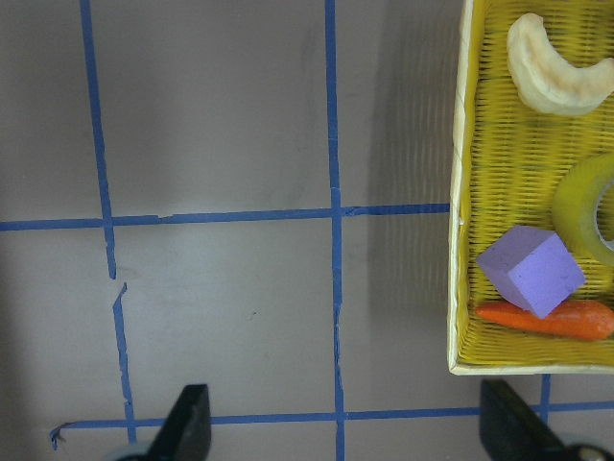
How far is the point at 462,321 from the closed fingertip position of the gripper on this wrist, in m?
0.32

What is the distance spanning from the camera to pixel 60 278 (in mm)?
488

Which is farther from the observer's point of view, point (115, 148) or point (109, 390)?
point (109, 390)

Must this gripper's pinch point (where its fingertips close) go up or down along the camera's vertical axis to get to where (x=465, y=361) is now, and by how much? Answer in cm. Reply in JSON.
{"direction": "down", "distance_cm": 6.8}

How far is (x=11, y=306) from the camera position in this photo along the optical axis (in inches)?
19.49

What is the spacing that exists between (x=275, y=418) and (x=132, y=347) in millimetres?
182

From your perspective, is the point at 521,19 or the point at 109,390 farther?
the point at 109,390

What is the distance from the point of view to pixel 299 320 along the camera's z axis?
1.625 feet

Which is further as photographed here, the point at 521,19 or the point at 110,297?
the point at 110,297

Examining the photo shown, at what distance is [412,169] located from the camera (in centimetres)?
46.6

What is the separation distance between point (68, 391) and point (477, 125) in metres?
0.54

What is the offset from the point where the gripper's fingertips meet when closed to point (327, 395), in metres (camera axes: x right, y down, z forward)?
(0.010, 0.131, 0.351)

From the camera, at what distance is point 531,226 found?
47.5cm

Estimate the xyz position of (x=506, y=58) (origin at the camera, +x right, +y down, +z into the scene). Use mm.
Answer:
(194, -170, 439)

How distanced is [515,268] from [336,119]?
22.4cm

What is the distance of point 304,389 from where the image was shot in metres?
0.51

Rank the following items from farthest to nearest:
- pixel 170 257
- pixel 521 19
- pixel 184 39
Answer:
pixel 170 257, pixel 184 39, pixel 521 19

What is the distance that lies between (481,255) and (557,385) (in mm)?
190

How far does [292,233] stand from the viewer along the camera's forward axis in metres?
0.48

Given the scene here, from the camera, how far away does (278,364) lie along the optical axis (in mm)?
505

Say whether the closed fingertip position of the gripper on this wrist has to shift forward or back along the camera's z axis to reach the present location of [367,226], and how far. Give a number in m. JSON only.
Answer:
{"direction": "forward", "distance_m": 0.317}

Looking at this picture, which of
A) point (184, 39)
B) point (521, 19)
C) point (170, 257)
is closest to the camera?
point (521, 19)

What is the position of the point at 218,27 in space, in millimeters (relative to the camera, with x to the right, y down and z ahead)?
(-89, -200, 440)

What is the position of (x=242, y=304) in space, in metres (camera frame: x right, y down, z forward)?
(-0.074, 0.082, 0.493)

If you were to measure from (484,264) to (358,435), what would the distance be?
247mm

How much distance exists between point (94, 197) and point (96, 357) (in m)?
0.18

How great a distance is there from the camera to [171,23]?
17.28 inches
